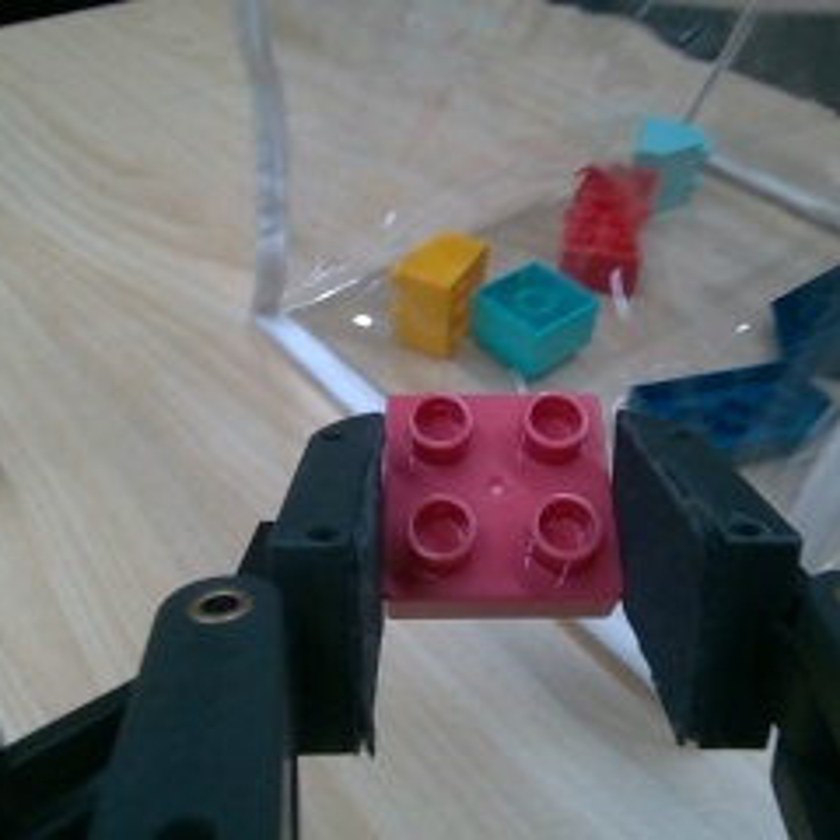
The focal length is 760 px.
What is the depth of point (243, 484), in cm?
23.0
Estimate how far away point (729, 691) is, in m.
0.076
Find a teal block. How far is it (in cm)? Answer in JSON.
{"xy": [533, 306], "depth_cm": 26.9}
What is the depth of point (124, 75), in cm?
43.1
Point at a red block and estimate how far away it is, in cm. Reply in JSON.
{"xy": [502, 533], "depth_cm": 10.5}
